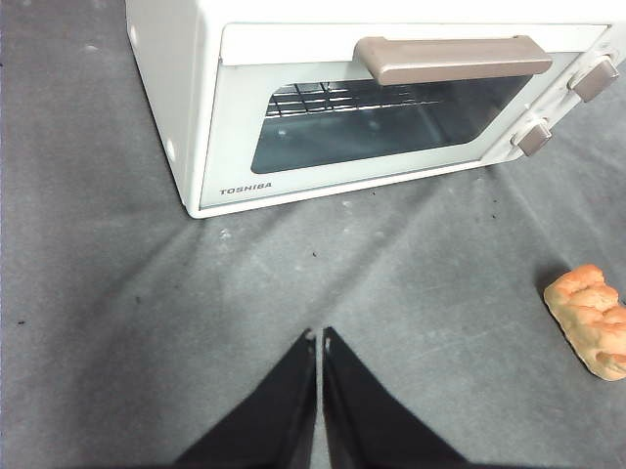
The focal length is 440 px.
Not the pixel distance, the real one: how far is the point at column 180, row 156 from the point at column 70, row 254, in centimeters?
11.1
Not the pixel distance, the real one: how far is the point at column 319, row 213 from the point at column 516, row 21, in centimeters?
21.5
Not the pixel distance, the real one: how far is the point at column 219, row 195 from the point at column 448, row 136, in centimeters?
23.2
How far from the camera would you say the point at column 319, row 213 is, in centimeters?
41.3
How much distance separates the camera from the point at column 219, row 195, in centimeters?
32.8
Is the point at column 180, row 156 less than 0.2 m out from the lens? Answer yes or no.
No.
